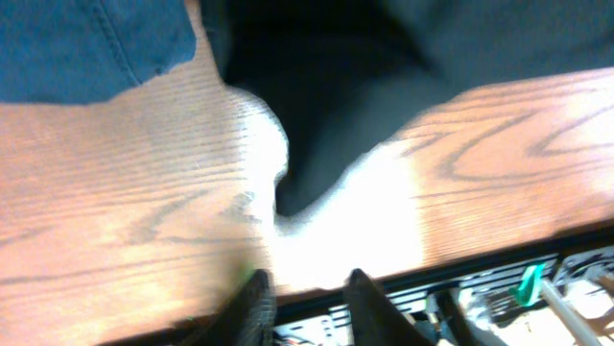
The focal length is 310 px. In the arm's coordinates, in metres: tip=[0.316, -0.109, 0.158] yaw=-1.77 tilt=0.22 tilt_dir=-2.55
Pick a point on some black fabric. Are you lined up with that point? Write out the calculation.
Black fabric: at (350, 62)
Where the gripper would land: (273, 88)
Gap right in the image ≈ 0.049 m
Gap up in the image ≈ 0.024 m
Image right, in the arm's axes = (cos(yaw), sin(yaw)) = (cos(-1.77), sin(-1.77)) = (-0.198, -0.980)
Image up, in the arm's axes = (-sin(yaw), cos(yaw)) = (0.980, -0.198)
Move = gap right * image right + gap up * image up = 0.049 * (-0.198, -0.980) + 0.024 * (0.980, -0.198) = (0.014, -0.053) m
New position = tip + move = (0.316, -0.109) + (0.014, -0.053) = (0.330, -0.162) m
Length of the move = sqrt(0.014^2 + (-0.053)^2) = 0.055 m
Lined up (within 0.02 m)? 0.055 >= 0.02, so no
